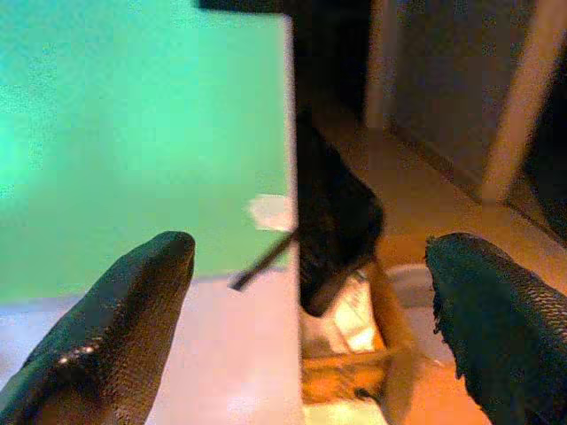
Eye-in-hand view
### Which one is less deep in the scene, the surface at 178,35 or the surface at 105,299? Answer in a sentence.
Looking at the surface at 178,35 and the surface at 105,299, the camera sits closer to the surface at 105,299.

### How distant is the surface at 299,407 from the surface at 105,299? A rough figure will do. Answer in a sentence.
The segment joining the surface at 105,299 and the surface at 299,407 has a length of 679 mm.

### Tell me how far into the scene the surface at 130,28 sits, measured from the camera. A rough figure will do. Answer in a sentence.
The surface at 130,28 is at a depth of 286 mm.

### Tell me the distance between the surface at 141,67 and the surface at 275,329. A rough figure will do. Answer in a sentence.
A straight line from the surface at 141,67 to the surface at 275,329 would be 369 mm long.

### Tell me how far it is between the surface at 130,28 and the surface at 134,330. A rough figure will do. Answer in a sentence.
The real-world distance between the surface at 130,28 and the surface at 134,330 is approximately 294 mm.

